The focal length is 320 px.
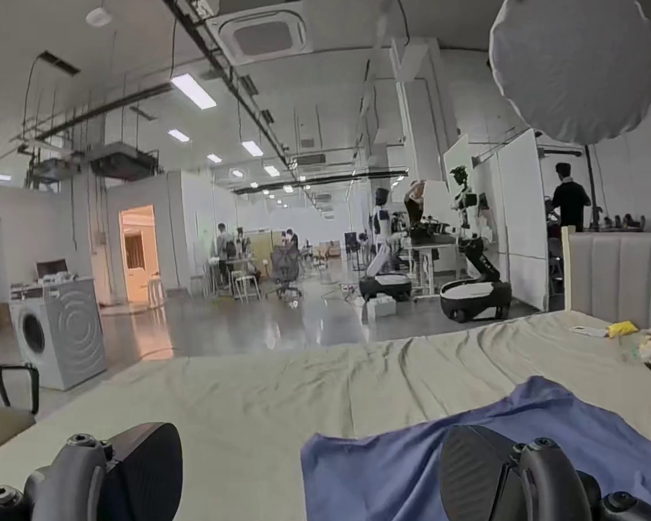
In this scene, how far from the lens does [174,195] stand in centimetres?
693.0

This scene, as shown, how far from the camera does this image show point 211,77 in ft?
14.592

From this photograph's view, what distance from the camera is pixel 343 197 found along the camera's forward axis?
7.722m

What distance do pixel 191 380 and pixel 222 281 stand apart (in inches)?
238.65

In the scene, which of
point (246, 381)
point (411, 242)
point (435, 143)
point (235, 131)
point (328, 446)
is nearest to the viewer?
point (328, 446)

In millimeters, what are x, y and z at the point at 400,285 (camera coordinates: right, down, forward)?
(997, 328, 4248)

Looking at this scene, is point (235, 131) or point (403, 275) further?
point (235, 131)

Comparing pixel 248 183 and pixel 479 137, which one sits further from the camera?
pixel 248 183

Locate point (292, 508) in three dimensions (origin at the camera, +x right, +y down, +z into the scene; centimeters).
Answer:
(-4.9, 38.7, 41.0)

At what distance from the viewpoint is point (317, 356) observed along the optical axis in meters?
1.146

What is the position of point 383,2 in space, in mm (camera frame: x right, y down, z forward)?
(890, -3820, 3797)

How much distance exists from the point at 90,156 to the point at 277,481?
762.3 centimetres

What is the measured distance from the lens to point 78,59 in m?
4.425

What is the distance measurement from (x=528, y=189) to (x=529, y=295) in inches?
43.35

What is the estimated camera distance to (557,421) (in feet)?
1.657

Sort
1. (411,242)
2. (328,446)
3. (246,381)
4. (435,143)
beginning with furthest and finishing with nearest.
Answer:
1. (435,143)
2. (411,242)
3. (246,381)
4. (328,446)

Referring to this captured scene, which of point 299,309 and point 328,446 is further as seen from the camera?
point 299,309

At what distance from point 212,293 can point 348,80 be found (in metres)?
6.079

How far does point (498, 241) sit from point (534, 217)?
104.7 cm

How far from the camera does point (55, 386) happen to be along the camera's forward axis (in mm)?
1830

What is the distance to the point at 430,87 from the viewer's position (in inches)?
237.25

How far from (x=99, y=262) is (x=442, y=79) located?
8.726 m

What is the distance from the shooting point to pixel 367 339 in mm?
2879
